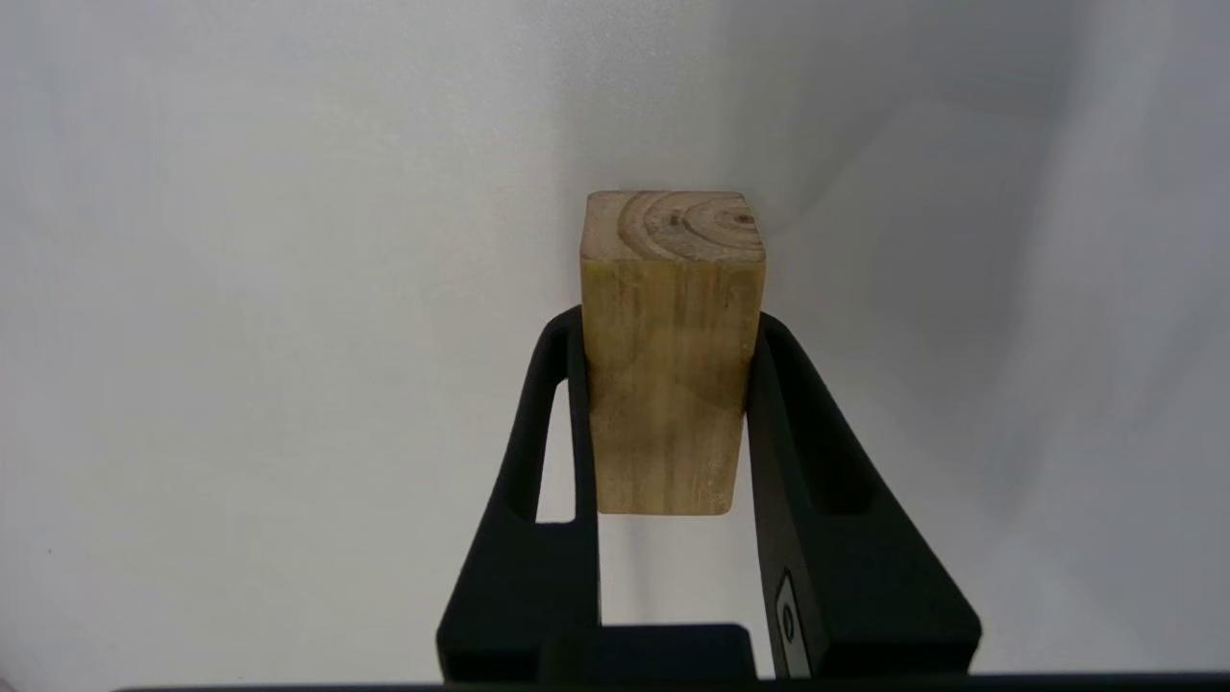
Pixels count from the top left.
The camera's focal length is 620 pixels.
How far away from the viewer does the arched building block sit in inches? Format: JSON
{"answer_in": 4.2}

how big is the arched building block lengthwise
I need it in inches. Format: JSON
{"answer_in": 2.6}

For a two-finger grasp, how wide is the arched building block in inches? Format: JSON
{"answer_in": 1.1}

